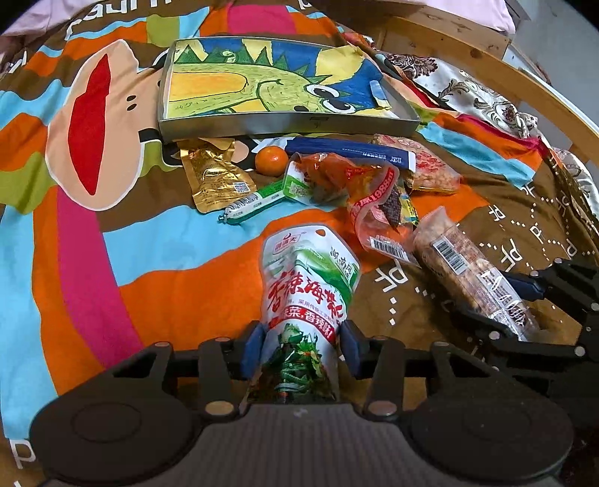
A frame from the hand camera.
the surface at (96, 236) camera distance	16.7 centimetres
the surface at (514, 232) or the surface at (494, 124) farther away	the surface at (494, 124)
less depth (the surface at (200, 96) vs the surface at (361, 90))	the surface at (200, 96)
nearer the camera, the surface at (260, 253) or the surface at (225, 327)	the surface at (225, 327)
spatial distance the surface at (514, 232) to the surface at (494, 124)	22.6 centimetres
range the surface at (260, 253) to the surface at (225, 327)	5.7 centimetres
